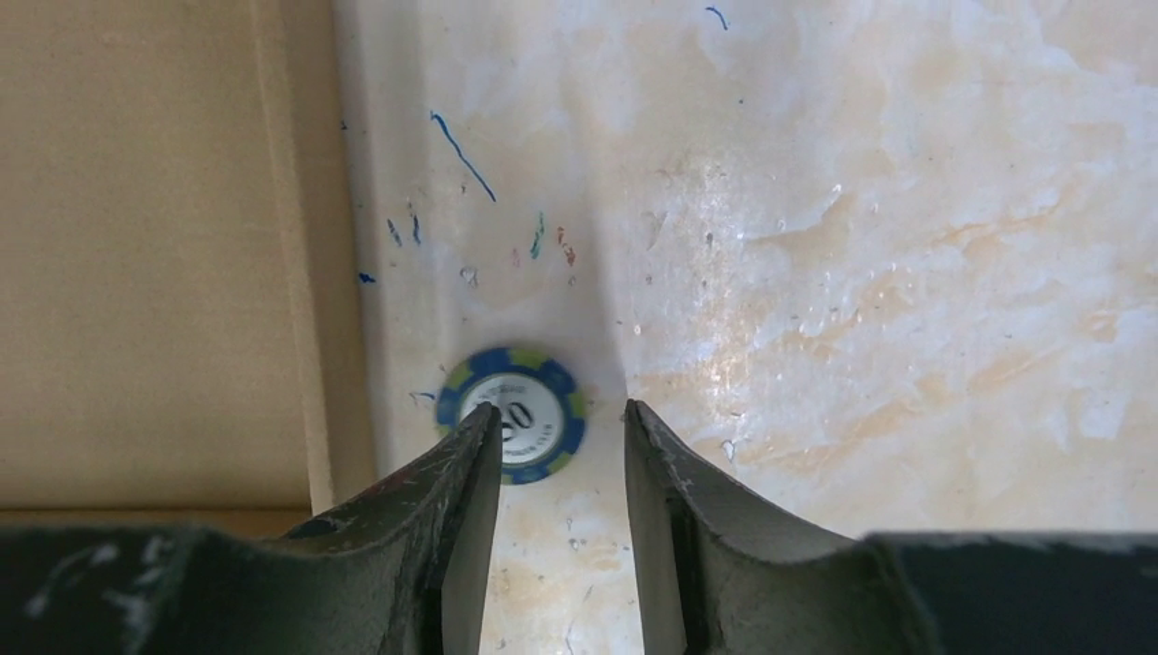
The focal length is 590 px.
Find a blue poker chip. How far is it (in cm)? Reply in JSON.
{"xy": [512, 378], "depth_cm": 15.5}
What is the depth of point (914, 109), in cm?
13.9
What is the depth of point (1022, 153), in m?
0.142
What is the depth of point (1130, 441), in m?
0.165
